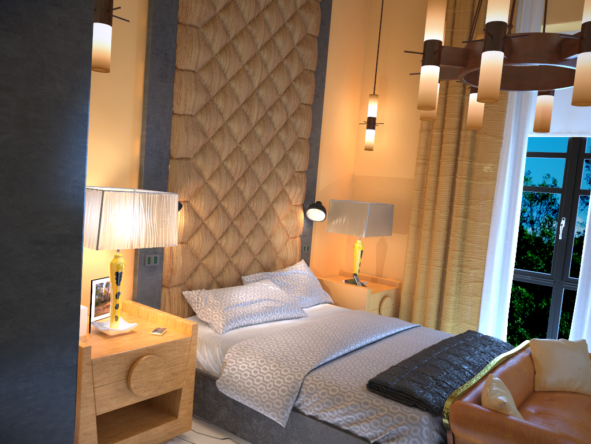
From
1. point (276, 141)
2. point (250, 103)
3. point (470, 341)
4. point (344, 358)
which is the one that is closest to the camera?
point (344, 358)

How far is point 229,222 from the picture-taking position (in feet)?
12.8

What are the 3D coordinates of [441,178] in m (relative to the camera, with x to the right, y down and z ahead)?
(1.29, -0.48, 4.52)

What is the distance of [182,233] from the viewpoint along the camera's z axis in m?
3.53

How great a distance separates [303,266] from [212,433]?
1750 millimetres

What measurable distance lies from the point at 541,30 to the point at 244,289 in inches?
129

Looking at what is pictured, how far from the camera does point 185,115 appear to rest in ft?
11.3

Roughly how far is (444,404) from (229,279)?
203 cm

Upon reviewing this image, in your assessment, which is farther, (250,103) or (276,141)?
(276,141)

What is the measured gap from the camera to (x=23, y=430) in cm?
165

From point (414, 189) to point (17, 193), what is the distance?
146 inches

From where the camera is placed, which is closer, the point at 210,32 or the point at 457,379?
the point at 457,379

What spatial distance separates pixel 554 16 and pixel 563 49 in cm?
236

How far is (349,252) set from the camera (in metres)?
5.39

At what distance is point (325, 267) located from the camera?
5.16 meters

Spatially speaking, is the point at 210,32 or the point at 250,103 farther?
the point at 250,103

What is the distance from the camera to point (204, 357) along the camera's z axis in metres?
3.19

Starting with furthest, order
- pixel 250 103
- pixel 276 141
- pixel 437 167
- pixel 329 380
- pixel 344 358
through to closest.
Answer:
1. pixel 437 167
2. pixel 276 141
3. pixel 250 103
4. pixel 344 358
5. pixel 329 380

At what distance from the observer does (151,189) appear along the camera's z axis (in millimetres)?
3341

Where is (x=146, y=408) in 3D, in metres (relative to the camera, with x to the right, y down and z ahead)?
(-0.87, 1.03, 3.00)

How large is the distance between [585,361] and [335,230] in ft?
7.29

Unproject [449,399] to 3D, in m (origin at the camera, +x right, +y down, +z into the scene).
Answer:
(0.72, 0.78, 2.38)

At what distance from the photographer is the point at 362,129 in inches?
207
